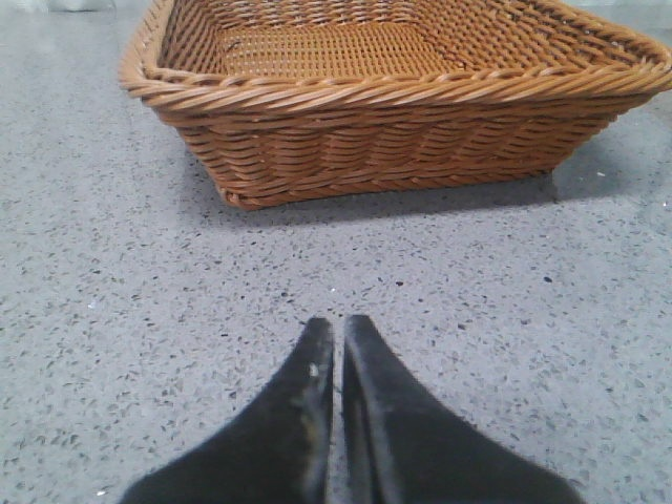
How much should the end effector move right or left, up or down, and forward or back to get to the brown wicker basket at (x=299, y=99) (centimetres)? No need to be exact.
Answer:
1 cm to the left, 5 cm up, 9 cm forward.
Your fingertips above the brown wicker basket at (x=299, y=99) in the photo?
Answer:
No.
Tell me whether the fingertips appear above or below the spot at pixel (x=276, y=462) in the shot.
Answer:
Above.
